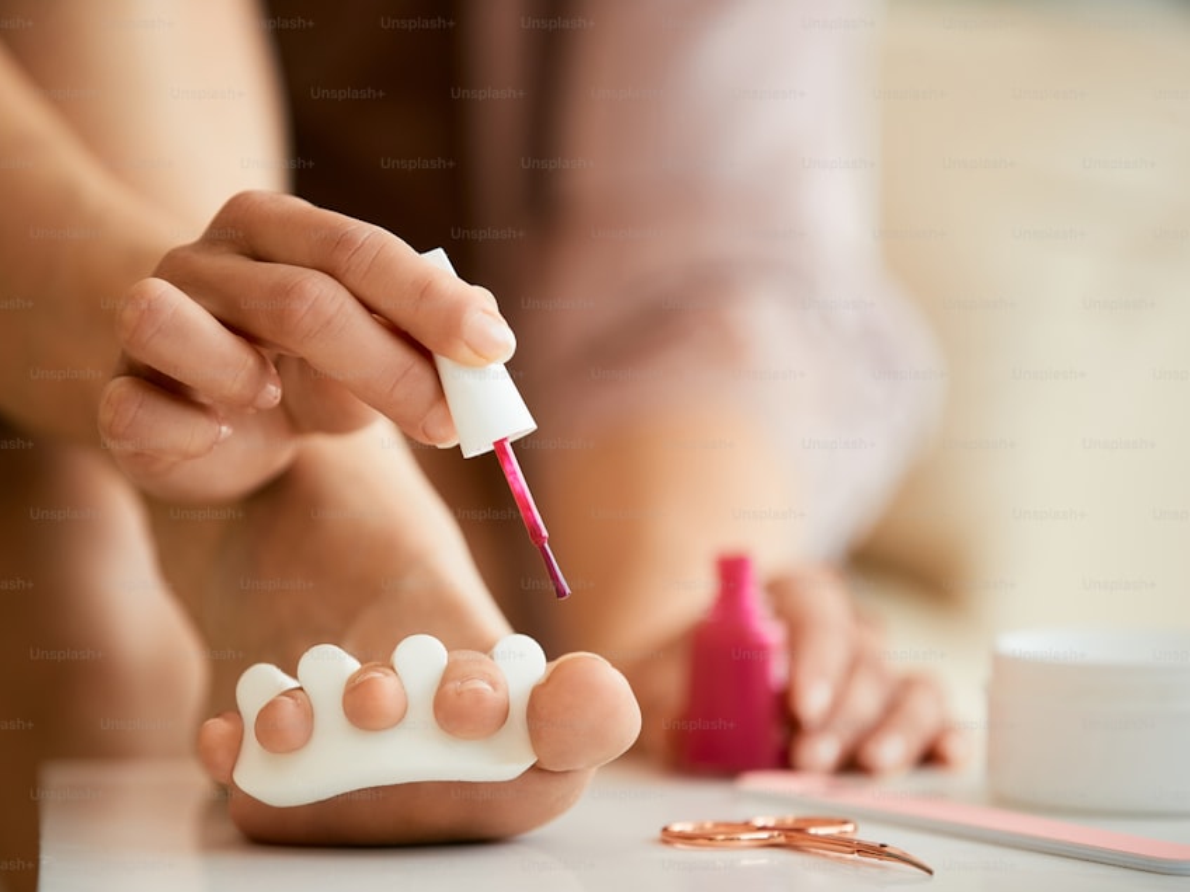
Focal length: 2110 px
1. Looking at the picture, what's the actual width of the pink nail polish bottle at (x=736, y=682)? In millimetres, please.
24 millimetres or so.
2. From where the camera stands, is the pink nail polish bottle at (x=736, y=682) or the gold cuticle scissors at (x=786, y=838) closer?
It looks like the gold cuticle scissors is nearer.
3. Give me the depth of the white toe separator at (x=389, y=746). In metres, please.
Somewhere near 0.420 metres.
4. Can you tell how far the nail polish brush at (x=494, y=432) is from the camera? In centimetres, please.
It's roughly 40.9 centimetres from the lens.
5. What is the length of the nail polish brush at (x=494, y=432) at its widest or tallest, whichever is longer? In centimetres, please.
Roughly 7.2 centimetres at its longest.
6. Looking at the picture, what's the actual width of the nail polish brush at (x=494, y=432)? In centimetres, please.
1.5 centimetres, roughly.
